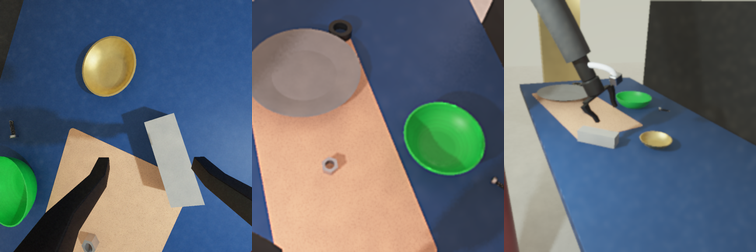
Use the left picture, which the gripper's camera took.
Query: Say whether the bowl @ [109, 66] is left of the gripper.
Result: Yes.
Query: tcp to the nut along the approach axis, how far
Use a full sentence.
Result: Only counting the approach direction, the nut is forward of the fingertip plane by 1.2 inches.
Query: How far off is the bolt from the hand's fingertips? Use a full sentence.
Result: From the end effector fingertips to the bolt it is 13.3 inches.
